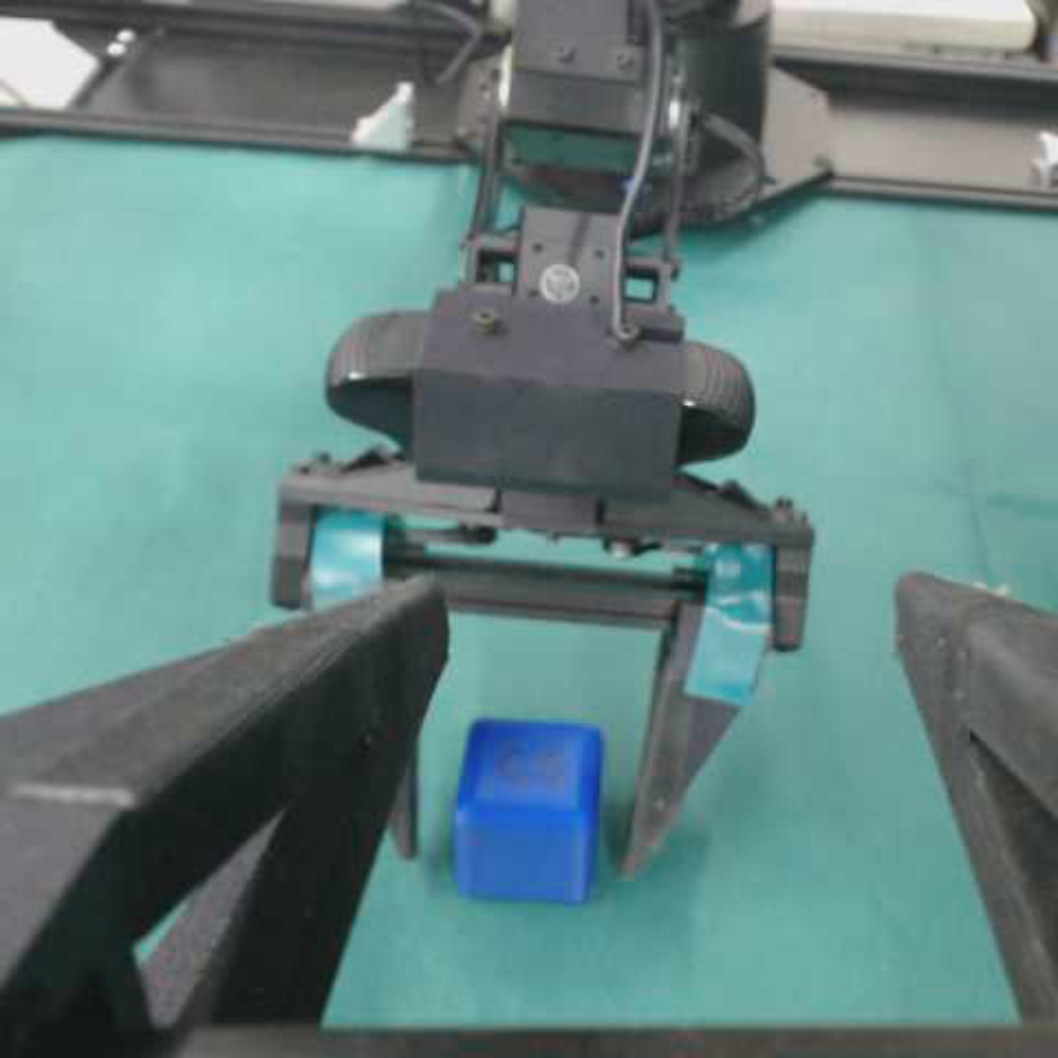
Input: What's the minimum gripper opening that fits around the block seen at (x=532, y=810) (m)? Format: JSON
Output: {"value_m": 0.039}
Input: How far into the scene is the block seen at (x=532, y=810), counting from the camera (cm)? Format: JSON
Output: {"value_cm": 38.8}
